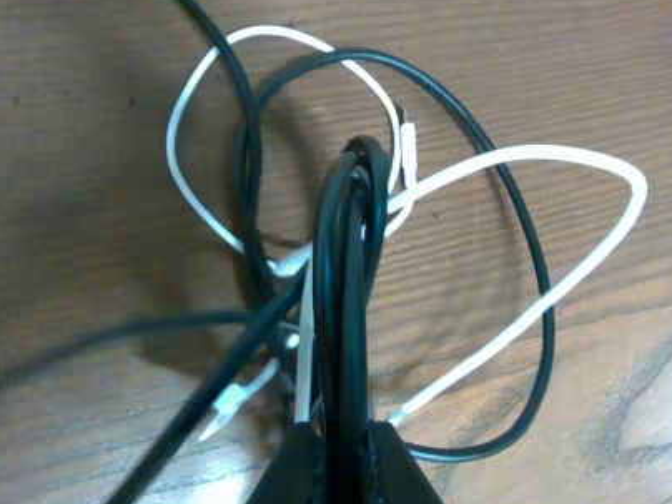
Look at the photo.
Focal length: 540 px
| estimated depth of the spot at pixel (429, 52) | 0.239 metres. |
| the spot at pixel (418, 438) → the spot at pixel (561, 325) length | 0.086 metres. |
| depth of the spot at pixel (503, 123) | 0.247 metres. |
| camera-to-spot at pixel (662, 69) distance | 0.288 metres. |
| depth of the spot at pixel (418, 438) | 0.209 metres. |
